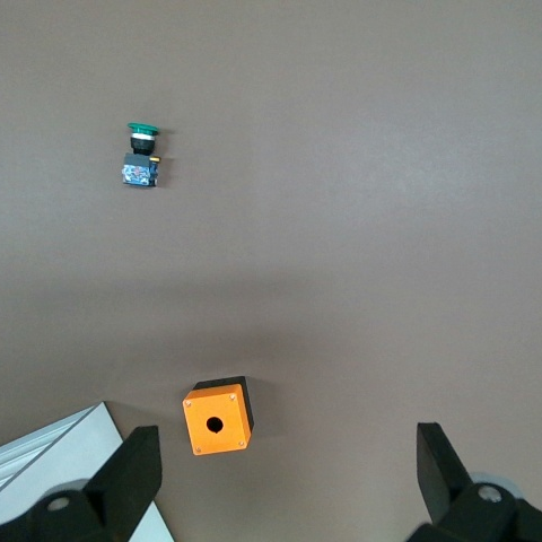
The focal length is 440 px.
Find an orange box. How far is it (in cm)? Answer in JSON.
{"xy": [218, 412], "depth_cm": 56.7}
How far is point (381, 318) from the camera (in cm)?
60.9
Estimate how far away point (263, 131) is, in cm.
57.9
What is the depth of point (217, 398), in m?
0.564
